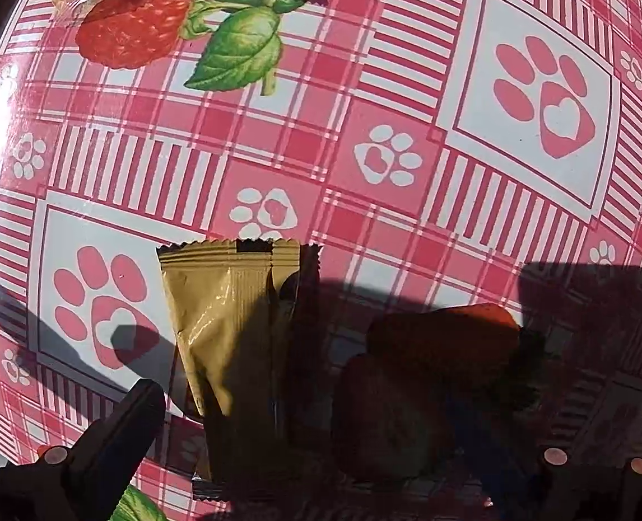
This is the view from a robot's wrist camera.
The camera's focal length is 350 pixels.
Work out how far point (x=540, y=405) is from the camera's viewpoint.
(A) 4.8 in (B) 7.1 in
A
Depth of point (x=153, y=464) from the viewer?
(A) 4.9 in (B) 12.4 in (C) 7.8 in (D) 19.8 in
A
Camera-to-point (x=73, y=382) range?
(A) 1.7 in (B) 2.8 in (C) 4.5 in
C
How far are point (x=204, y=367) and point (x=398, y=115) from each other?
(A) 3.9 in (B) 1.0 in (C) 1.9 in
A
Please report the distance between the lens and point (x=398, y=115).
(A) 1.0 in (B) 1.9 in (C) 3.8 in (D) 7.7 in
C
i need the depth for point (x=384, y=229)
(A) 4.1 in (B) 2.4 in
A
How far do you reckon point (x=501, y=247) is from point (x=540, y=405)?
(A) 3.1 in (B) 6.3 in (C) 12.8 in
A
